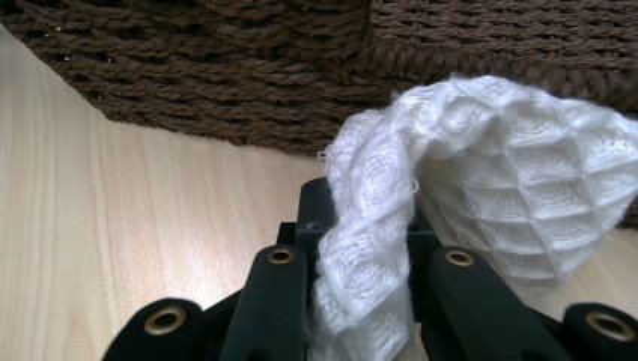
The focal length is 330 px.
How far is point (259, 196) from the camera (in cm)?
15.2
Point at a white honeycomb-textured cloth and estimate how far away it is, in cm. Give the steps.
Position in the image: (519, 157)
Edge pixels: (339, 218), (619, 218)
Apparent span = 619 - 339 = 280 px
Actual span: about 6.2 cm
Distance = focal length * actual span / apparent span = 330 * 6.2 / 280 = 7.3 cm
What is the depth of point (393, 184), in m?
0.07
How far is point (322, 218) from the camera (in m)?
0.08
